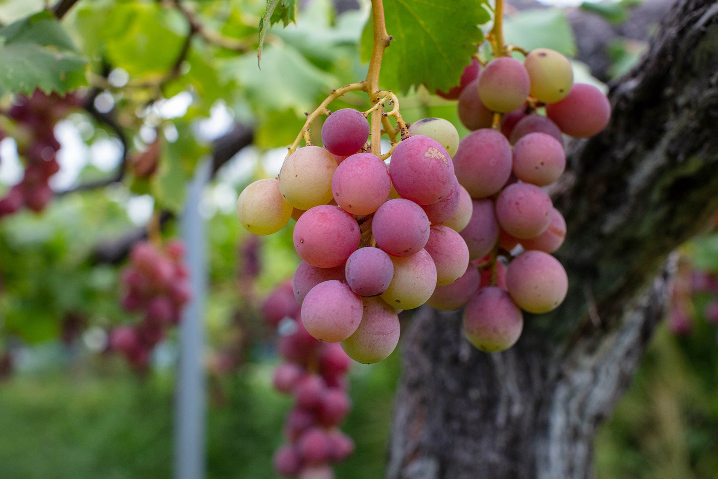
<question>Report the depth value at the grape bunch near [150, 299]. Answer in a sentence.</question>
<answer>The camera sees the grape bunch near [150, 299] at a depth of 0.856 m.</answer>
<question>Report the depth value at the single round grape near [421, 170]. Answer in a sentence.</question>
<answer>The camera sees the single round grape near [421, 170] at a depth of 0.241 m.</answer>
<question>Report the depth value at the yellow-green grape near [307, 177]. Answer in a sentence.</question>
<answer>The camera sees the yellow-green grape near [307, 177] at a depth of 0.251 m.</answer>
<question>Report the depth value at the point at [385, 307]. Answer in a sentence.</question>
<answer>The camera sees the point at [385, 307] at a depth of 0.257 m.</answer>
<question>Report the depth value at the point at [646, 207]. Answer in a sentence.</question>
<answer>The camera sees the point at [646, 207] at a depth of 0.419 m.</answer>
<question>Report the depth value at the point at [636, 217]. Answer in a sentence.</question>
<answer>The camera sees the point at [636, 217] at a depth of 0.423 m.</answer>
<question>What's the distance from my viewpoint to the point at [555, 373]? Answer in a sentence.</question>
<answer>The camera's distance to the point at [555, 373] comes out to 0.516 m.</answer>
